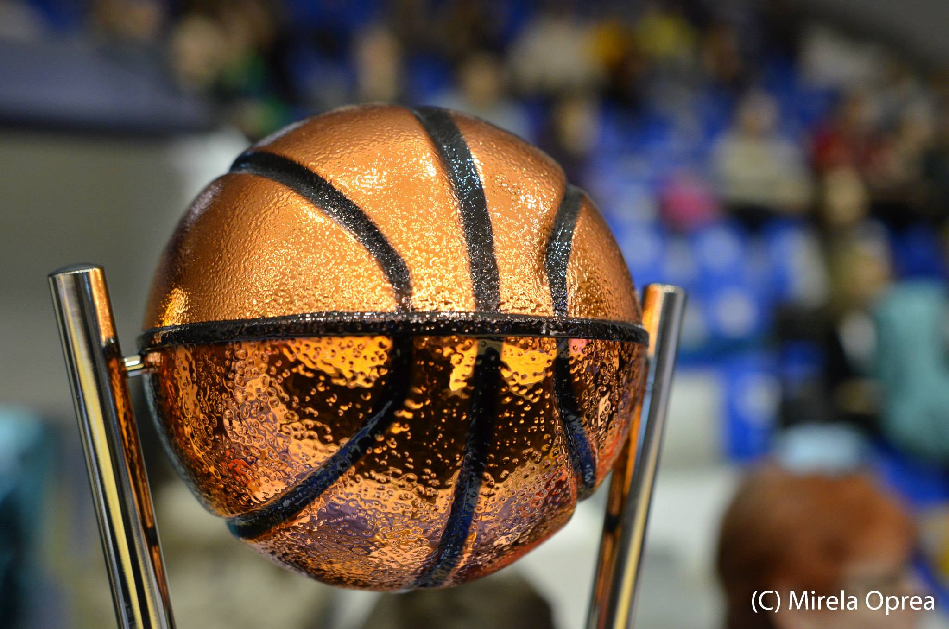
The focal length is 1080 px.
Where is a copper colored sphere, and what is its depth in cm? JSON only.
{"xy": [395, 348], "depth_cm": 28.8}
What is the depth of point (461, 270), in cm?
29.4
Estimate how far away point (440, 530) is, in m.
0.31
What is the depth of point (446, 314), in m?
0.29
